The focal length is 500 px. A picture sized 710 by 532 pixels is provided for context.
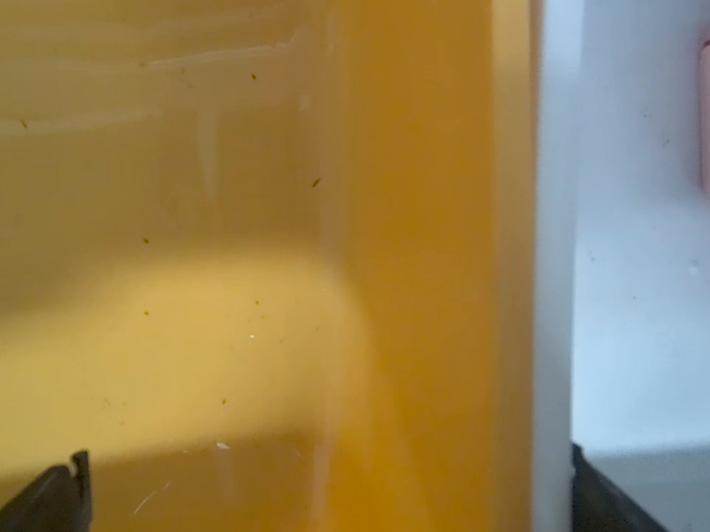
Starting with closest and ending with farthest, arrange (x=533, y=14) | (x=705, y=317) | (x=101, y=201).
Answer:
(x=533, y=14), (x=101, y=201), (x=705, y=317)

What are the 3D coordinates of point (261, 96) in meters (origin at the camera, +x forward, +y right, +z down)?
(0.138, -0.027, -0.046)

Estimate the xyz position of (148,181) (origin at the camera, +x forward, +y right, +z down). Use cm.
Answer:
(13.1, -5.8, -2.2)

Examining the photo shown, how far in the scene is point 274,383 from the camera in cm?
14.9

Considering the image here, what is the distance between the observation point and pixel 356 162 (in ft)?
0.460

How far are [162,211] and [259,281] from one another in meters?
0.034

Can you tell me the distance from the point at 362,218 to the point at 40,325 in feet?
0.301

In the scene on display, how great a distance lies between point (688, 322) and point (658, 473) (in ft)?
0.165

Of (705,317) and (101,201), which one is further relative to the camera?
(705,317)

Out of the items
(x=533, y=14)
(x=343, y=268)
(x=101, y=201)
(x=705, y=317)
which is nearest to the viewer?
(x=533, y=14)

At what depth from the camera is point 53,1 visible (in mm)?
117

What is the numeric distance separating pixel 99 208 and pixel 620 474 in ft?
0.613

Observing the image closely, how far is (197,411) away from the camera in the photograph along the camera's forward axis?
14.3cm

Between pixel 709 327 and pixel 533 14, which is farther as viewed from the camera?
pixel 709 327

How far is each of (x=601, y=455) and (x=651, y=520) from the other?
10.4 cm

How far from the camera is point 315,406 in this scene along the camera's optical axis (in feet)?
0.503

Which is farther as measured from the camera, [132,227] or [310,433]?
[310,433]

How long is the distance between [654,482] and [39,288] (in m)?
0.208

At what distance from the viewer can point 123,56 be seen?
125 mm

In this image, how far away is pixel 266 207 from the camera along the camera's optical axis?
0.465 ft

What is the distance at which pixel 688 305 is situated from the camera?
0.604 feet

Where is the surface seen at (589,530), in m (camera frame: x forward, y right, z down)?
(0.091, 0.038, 0.040)

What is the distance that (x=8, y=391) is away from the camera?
12.8 centimetres
